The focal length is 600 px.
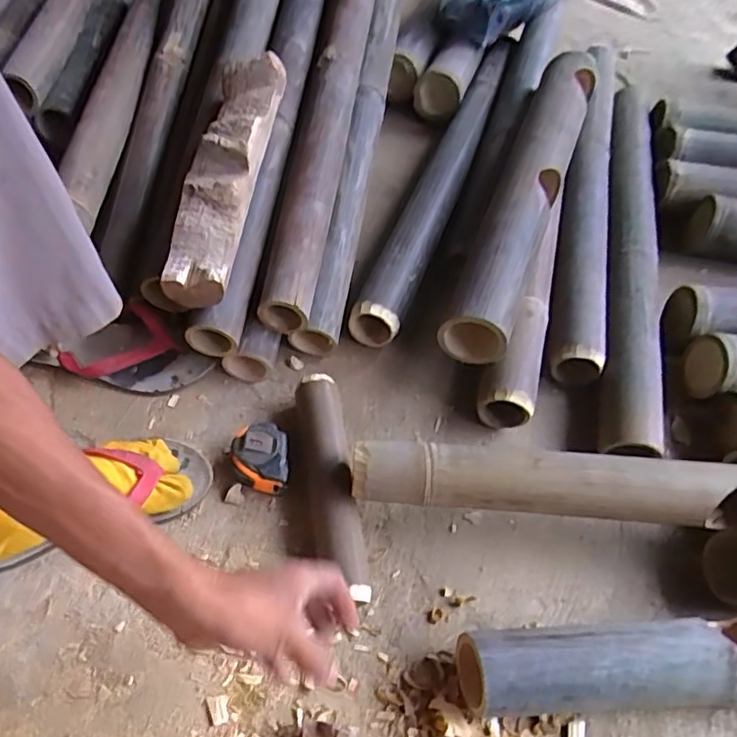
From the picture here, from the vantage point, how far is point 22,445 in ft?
0.941

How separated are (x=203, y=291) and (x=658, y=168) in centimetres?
62.3

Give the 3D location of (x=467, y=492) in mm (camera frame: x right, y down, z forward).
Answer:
(85, 114, 541)

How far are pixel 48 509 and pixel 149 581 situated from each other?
0.067 metres

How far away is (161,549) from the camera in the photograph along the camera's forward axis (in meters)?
0.309

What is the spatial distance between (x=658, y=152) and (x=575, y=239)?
19.6 cm

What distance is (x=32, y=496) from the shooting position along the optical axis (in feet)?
0.954

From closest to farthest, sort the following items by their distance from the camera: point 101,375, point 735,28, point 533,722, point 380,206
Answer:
point 533,722 < point 101,375 < point 380,206 < point 735,28

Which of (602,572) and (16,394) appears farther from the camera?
(602,572)

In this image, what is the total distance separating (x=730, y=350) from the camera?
672mm

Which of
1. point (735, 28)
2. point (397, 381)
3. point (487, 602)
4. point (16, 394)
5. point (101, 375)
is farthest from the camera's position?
point (735, 28)

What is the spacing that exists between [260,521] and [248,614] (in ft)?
0.840

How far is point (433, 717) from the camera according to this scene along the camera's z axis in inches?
18.65

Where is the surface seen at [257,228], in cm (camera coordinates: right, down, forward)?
(-12.9, -15.1, 69.0)

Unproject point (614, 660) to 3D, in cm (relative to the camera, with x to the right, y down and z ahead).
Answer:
(19.1, 23.2, 47.1)

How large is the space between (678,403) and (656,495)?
0.234 m

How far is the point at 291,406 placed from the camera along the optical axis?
2.166ft

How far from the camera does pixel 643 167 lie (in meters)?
0.864

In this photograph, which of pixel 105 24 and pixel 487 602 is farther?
pixel 105 24

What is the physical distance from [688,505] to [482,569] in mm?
181

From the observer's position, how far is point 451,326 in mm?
642

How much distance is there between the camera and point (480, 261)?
67.0 centimetres

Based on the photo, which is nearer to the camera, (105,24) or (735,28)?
(105,24)
